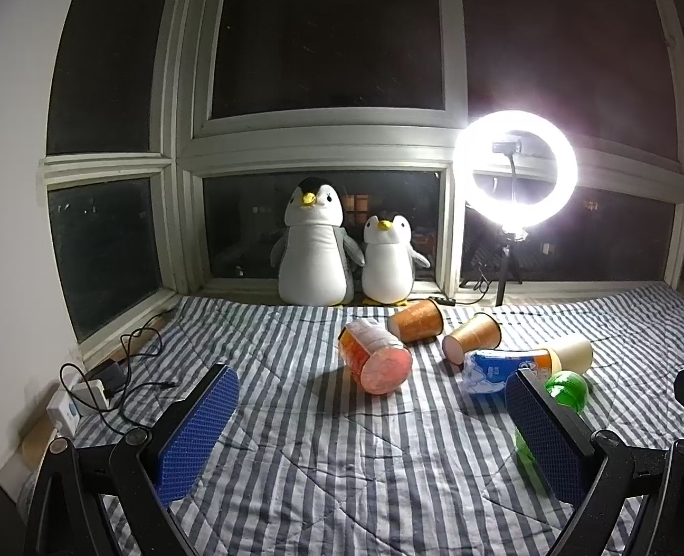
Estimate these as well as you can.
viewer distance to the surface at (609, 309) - 60.0 cm
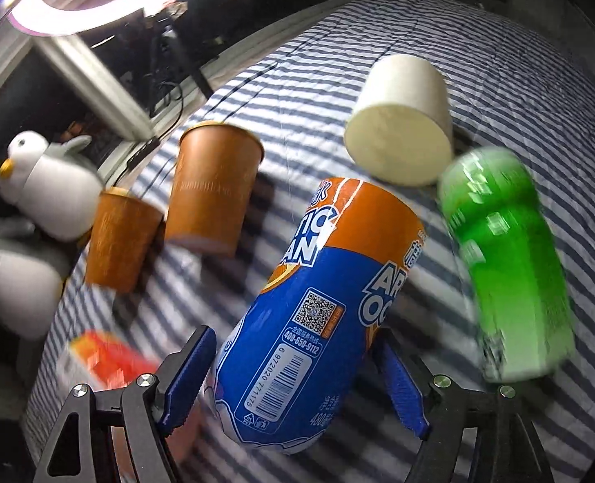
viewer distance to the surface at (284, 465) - 11.5 cm
